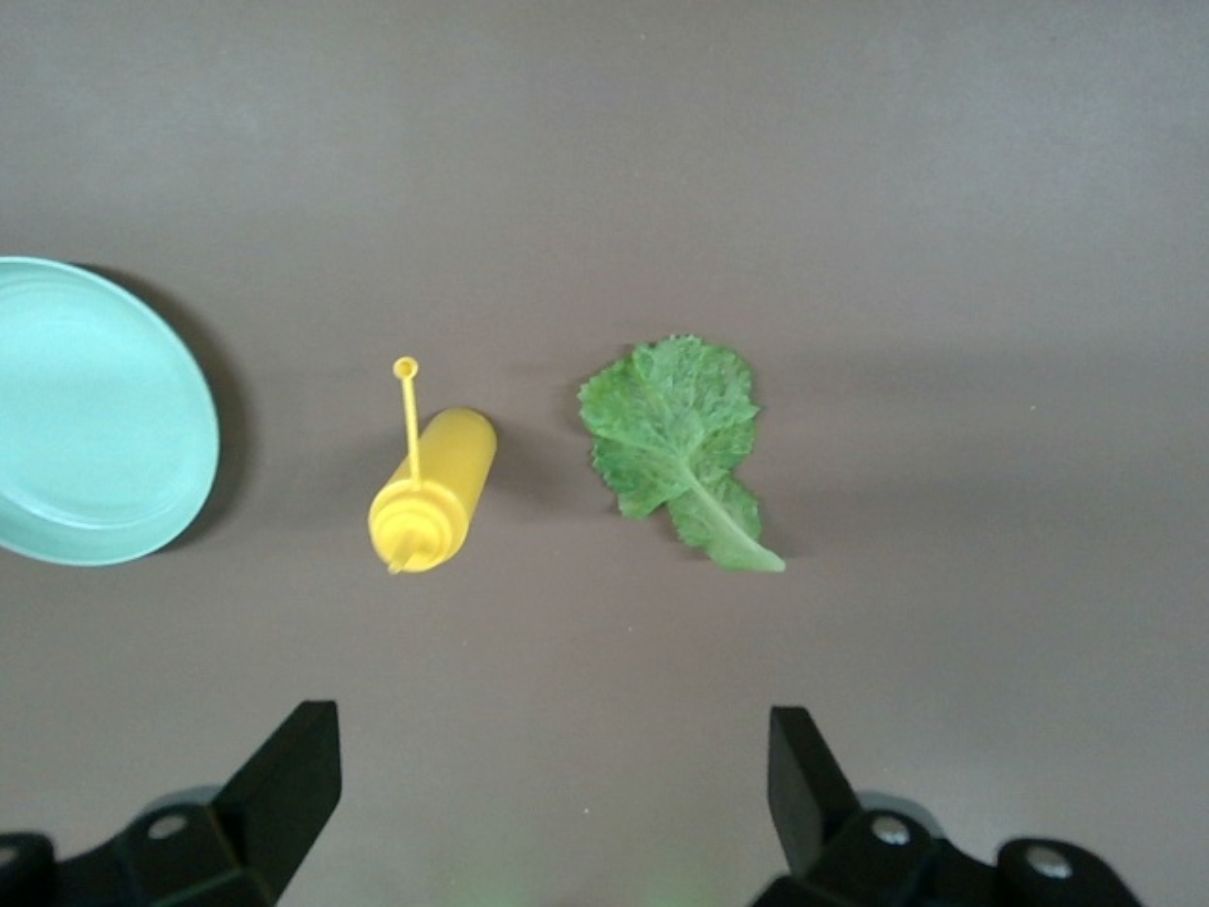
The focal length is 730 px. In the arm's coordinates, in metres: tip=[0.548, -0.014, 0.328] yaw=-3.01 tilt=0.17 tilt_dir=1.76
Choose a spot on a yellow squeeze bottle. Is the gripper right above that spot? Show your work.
Yellow squeeze bottle: at (422, 511)
Spot straight below the gripper: (581, 414)
Offset right in the picture ≈ -0.073 m
Offset up in the picture ≈ -0.017 m
Picture right, in the arm's axes = (cos(yaw), sin(yaw)) = (cos(-3.01), sin(-3.01)) = (-0.991, -0.131)
Picture up, in the arm's axes = (-sin(yaw), cos(yaw)) = (0.131, -0.991)
Move = offset right × picture right + offset up × picture up = -0.073 × (-0.991, -0.131) + (-0.017) × (0.131, -0.991) = (0.070, 0.026) m
Target = tip + move = (0.548, -0.014) + (0.070, 0.026) = (0.618, 0.012) m
Distance to move = √(0.070² + 0.026²) = 0.075 m
Lined up (within 0.02 m)? 0.075 ≥ 0.02, so no
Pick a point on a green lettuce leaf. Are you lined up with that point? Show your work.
Green lettuce leaf: at (669, 410)
Spot straight below the gripper: (581, 414)
Offset right in the picture ≈ 0.055 m
Offset up in the picture ≈ 0.000 m
Picture right, in the arm's axes = (cos(yaw), sin(yaw)) = (cos(-3.01), sin(-3.01)) = (-0.991, -0.131)
Picture up, in the arm's axes = (-sin(yaw), cos(yaw)) = (0.131, -0.991)
Move = offset right × picture right + offset up × picture up = 0.055 × (-0.991, -0.131) + 0.000 × (0.131, -0.991) = (-0.055, -0.007) m
Target = tip + move = (0.548, -0.014) + (-0.055, -0.007) = (0.493, -0.021) m
Distance to move = √((-0.055)² + (-0.007)²) = 0.055 m
Lined up (within 0.02 m)? 0.055 ≥ 0.02, so no
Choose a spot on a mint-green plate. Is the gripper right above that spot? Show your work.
Mint-green plate: at (106, 407)
Spot straight below the gripper: (581, 414)
Offset right in the picture ≈ -0.308 m
Offset up in the picture ≈ 0.004 m
Picture right, in the arm's axes = (cos(yaw), sin(yaw)) = (cos(-3.01), sin(-3.01)) = (-0.991, -0.131)
Picture up, in the arm's axes = (-sin(yaw), cos(yaw)) = (0.131, -0.991)
Move = offset right × picture right + offset up × picture up = -0.308 × (-0.991, -0.131) + 0.004 × (0.131, -0.991) = (0.306, 0.036) m
Target = tip + move = (0.548, -0.014) + (0.306, 0.036) = (0.854, 0.022) m
Distance to move = √(0.306² + 0.036²) = 0.308 m
Lined up (within 0.02 m)? 0.308 ≥ 0.02, so no
